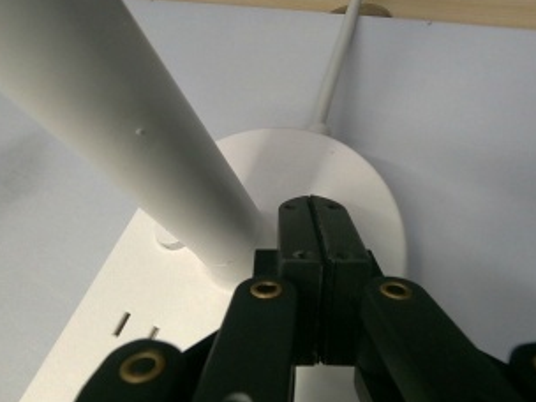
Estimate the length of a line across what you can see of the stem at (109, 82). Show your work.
Real span ≈ 2.0 cm
Opposite edges: (62, 139), (146, 39)
Span in the image = sqrt((146 - 62)^2 + (139 - 39)^2) = 131 px
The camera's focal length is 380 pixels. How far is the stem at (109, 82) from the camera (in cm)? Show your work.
Depth = focal length * real span / span in the image = 380 * 2.0 / 131 = 5.8 cm
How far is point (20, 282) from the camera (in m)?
0.183
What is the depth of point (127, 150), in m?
0.063
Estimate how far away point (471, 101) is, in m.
0.160
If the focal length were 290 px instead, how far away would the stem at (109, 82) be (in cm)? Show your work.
Depth = focal length * real span / span in the image = 290 * 2.0 / 131 = 4.4 cm
